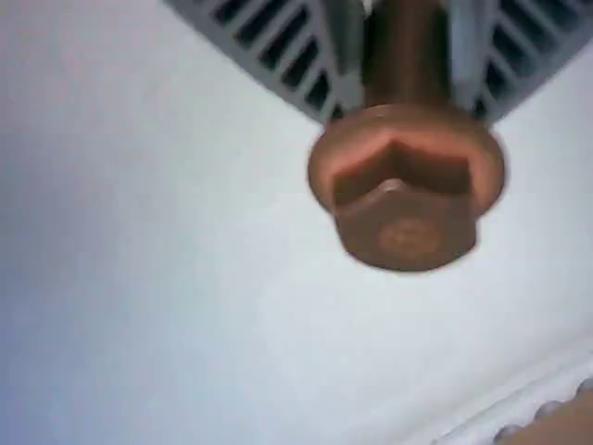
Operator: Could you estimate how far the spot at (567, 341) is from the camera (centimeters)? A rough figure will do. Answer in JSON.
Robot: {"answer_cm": 24}
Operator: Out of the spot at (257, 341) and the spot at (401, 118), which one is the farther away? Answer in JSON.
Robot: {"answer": "spot at (257, 341)"}
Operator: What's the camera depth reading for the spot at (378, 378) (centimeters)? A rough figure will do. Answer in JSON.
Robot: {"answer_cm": 24}
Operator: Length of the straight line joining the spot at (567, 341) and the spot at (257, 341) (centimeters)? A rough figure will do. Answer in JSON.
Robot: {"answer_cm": 18}
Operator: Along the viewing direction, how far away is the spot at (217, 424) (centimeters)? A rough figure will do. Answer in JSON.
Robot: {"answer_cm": 25}
